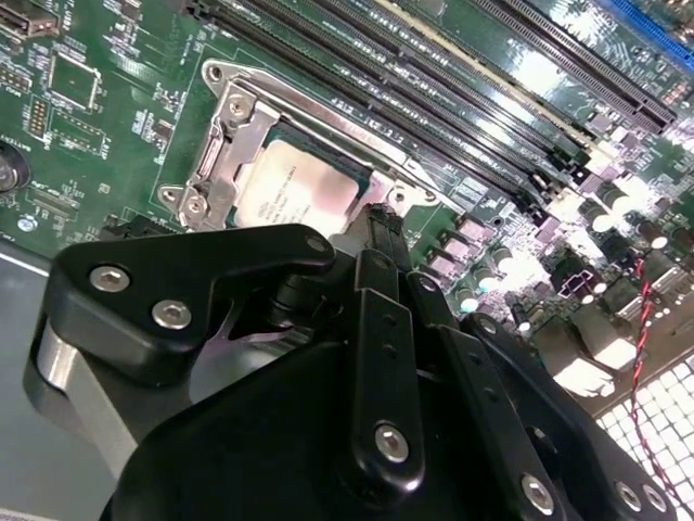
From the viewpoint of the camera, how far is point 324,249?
117 millimetres

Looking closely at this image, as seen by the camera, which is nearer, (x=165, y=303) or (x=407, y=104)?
(x=165, y=303)

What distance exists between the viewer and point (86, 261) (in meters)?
0.074

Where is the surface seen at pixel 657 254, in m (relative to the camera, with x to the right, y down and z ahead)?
(0.132, -0.001, 0.180)

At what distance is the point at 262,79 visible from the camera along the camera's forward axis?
0.500 ft

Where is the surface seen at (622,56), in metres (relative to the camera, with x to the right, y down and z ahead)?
(0.094, -0.068, 0.144)

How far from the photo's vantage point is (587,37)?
142 millimetres

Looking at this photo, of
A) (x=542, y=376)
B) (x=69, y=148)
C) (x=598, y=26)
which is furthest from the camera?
(x=69, y=148)

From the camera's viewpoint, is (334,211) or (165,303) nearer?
(165,303)

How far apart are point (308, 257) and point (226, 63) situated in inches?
3.41

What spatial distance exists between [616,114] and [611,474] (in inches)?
5.05

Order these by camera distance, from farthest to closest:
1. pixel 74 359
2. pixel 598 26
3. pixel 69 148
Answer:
pixel 69 148 > pixel 598 26 > pixel 74 359

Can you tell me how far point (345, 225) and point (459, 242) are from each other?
48mm

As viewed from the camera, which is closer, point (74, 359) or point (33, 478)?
point (74, 359)

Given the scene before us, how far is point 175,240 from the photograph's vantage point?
9.0 cm

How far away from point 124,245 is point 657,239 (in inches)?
7.47

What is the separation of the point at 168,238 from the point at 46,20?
0.112m

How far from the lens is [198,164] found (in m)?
0.167

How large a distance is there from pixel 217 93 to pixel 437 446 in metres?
0.138

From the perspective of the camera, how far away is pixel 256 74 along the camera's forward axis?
15.1 centimetres

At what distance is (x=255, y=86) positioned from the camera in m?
0.153

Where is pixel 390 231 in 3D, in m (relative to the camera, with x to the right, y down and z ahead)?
(0.016, -0.009, 0.156)

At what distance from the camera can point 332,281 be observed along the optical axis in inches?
4.48
